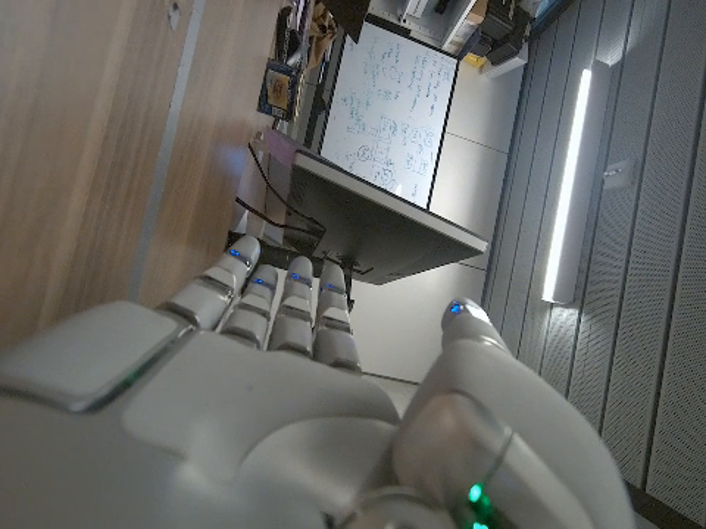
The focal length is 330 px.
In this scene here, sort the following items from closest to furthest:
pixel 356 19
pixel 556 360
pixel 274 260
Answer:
pixel 274 260 → pixel 356 19 → pixel 556 360

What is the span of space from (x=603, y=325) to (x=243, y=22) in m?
1.82

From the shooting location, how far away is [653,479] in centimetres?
119.3

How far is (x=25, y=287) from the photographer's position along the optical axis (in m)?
0.14

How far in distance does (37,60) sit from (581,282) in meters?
2.05

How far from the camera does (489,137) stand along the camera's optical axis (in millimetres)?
2599

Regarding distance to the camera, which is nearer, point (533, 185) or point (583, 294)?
point (583, 294)

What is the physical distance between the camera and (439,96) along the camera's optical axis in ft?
7.10

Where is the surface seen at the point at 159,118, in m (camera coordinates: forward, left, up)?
(0.230, 0.134, 0.094)

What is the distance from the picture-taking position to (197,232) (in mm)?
364

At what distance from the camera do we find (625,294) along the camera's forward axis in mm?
1455

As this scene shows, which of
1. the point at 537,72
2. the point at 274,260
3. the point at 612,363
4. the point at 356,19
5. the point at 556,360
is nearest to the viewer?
the point at 274,260

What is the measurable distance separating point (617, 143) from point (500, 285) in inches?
40.03

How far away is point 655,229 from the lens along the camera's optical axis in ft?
4.57

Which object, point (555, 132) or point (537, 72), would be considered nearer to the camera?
point (555, 132)

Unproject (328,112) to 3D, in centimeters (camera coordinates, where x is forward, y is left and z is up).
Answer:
(205.2, 15.0, 87.5)

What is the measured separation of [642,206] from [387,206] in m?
1.56

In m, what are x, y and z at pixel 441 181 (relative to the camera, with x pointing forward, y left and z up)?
(2.513, -0.687, 0.590)

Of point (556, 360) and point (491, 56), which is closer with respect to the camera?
point (556, 360)

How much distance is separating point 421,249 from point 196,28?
47.7cm

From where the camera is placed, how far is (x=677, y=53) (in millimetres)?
1468

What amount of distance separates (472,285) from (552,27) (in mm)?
1867

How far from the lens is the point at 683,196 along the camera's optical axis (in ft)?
4.32
